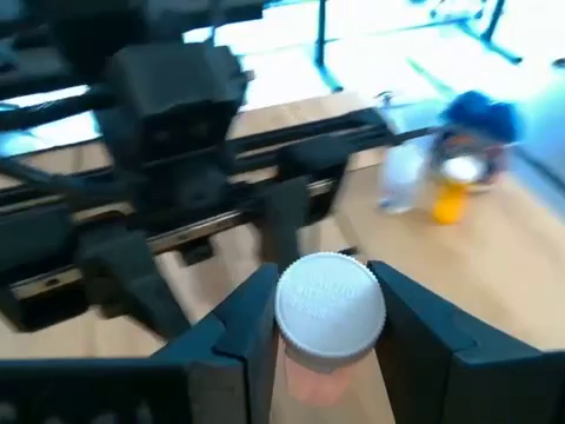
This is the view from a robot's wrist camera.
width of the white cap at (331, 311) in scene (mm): 26
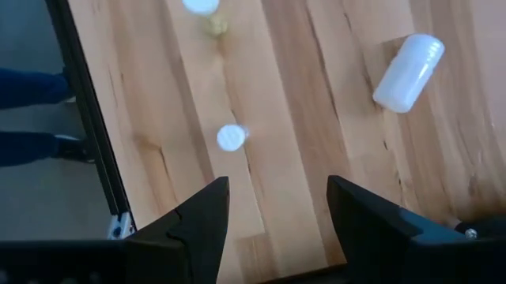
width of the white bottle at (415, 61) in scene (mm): 33
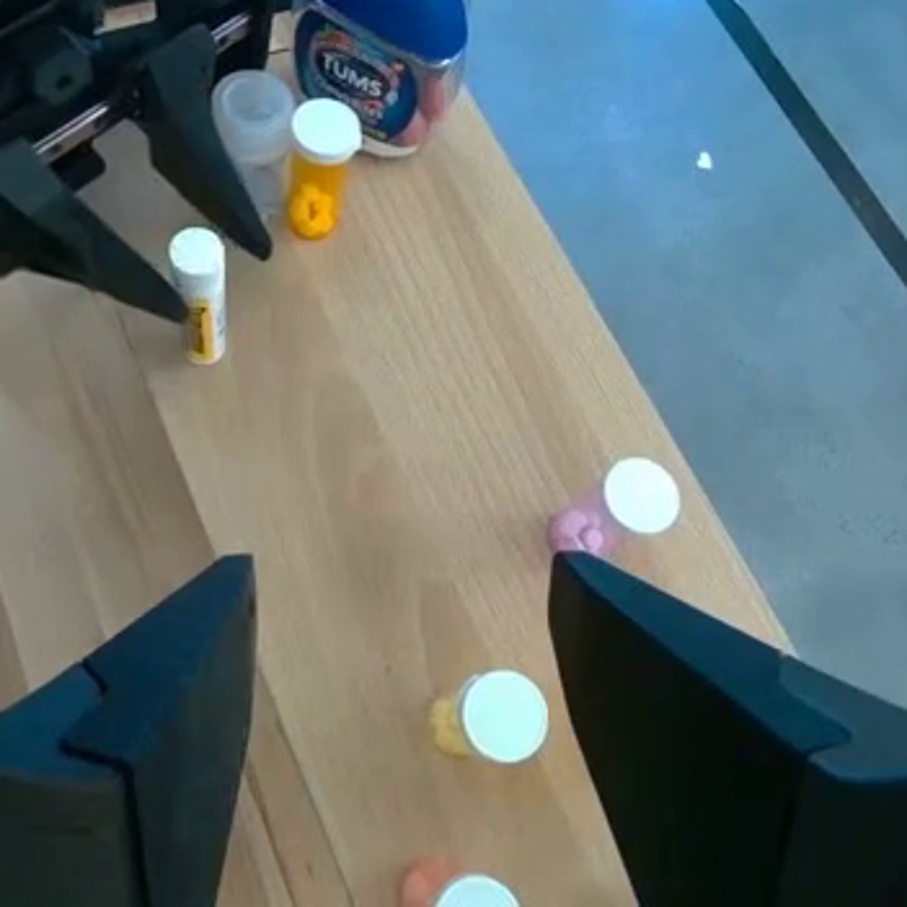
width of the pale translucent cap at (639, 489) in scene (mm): 27
